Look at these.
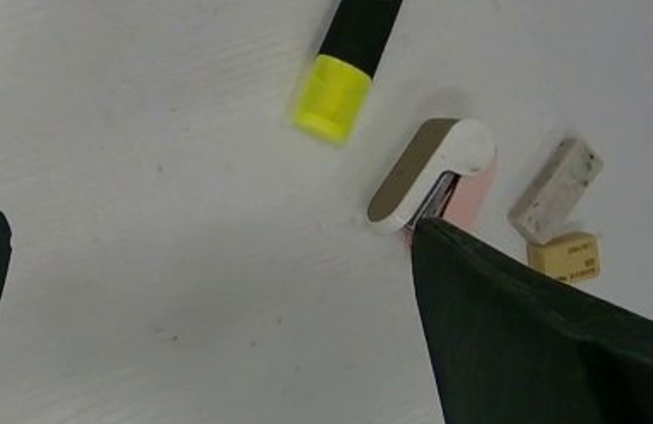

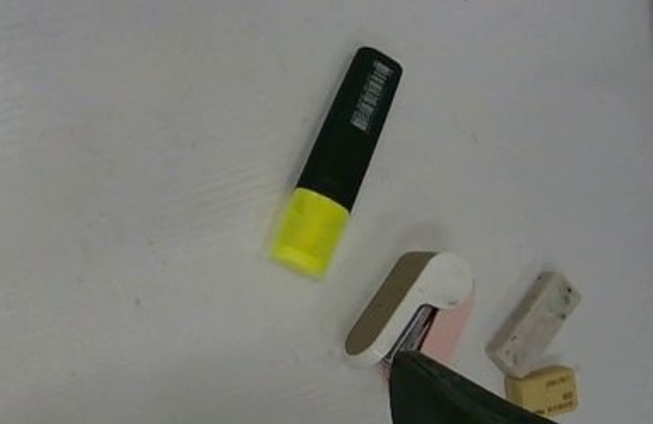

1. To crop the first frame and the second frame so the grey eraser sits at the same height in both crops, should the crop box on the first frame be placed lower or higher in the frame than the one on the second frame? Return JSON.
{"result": "higher"}
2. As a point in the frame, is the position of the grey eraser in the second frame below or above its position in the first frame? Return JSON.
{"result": "below"}
